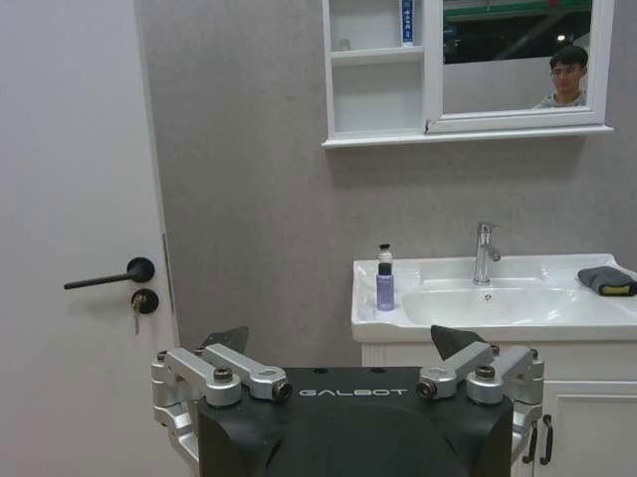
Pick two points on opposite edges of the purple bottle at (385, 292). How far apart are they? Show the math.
Real size ≈ 12.8 cm
Edge pixels: (385, 262), (385, 310)
Size in the image = 310 − 262 = 48 px
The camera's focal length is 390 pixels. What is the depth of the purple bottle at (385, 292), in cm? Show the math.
Distance from the camera = focal length × real size ÷ size in the image = 390 × 12.8 ÷ 48 = 104.0 cm
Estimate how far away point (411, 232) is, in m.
1.277
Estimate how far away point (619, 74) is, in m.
1.138
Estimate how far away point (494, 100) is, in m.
1.113
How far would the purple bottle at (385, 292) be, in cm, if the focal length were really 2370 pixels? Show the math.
Distance from the camera = focal length × real size ÷ size in the image = 2370 × 12.8 ÷ 48 = 632.0 cm
